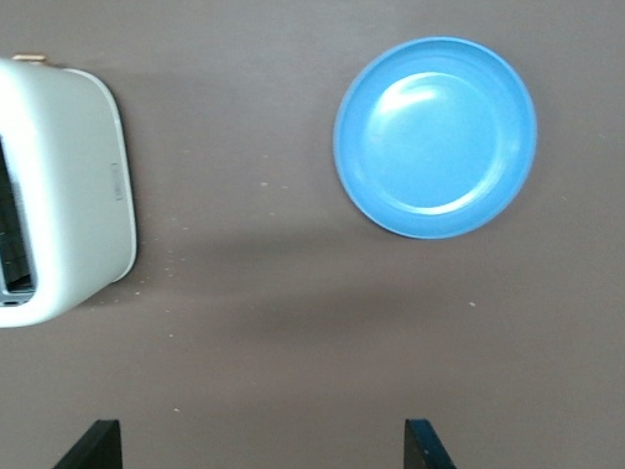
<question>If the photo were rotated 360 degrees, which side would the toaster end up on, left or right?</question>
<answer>left</answer>
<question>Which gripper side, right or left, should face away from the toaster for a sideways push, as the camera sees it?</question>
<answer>right</answer>
